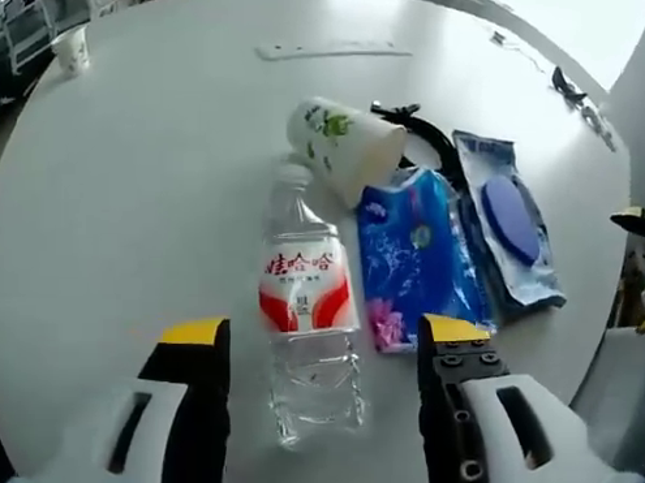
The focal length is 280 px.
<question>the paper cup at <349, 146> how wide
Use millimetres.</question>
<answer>58</answer>
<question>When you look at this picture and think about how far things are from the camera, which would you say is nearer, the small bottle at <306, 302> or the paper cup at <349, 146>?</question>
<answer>small bottle</answer>
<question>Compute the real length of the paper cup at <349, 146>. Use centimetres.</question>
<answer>9</answer>
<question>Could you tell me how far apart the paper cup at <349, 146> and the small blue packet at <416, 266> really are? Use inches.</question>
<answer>4</answer>
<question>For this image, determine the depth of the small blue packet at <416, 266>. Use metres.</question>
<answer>0.19</answer>
